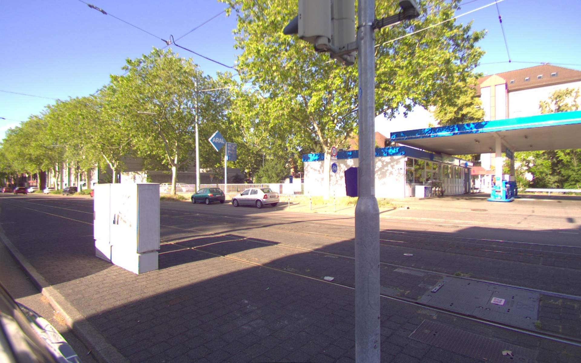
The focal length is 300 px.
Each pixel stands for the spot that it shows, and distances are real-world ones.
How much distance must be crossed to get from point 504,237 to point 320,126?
57.1ft

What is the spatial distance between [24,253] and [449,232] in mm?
10492

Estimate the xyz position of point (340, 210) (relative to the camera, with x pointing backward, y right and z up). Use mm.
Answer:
(-18192, 3277, -1756)

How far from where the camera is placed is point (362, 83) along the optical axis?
196cm

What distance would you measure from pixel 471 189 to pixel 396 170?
979 inches

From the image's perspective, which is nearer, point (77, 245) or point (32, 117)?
point (77, 245)

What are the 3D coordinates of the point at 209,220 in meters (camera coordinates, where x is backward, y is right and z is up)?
(-12.26, -3.11, -1.57)

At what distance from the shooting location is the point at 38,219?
13256 millimetres

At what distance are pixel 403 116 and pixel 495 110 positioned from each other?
39.7 metres

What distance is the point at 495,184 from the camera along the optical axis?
46978 millimetres

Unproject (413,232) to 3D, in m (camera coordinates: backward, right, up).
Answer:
(-8.48, 3.58, -1.43)

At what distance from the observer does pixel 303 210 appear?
18.9m

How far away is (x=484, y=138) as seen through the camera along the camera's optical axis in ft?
72.7

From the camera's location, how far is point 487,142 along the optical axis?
2466 cm

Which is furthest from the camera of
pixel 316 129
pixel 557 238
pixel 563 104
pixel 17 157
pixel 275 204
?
pixel 17 157

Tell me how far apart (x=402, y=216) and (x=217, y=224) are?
9.33 metres

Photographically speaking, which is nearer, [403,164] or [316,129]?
[403,164]

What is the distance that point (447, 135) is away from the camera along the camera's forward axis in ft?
67.7

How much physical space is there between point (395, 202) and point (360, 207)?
3.37 m

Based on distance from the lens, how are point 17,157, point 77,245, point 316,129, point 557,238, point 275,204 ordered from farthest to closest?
point 17,157 → point 316,129 → point 275,204 → point 557,238 → point 77,245

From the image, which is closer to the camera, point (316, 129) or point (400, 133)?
point (400, 133)

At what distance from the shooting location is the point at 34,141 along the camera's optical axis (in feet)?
197

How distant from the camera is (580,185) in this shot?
36.3m
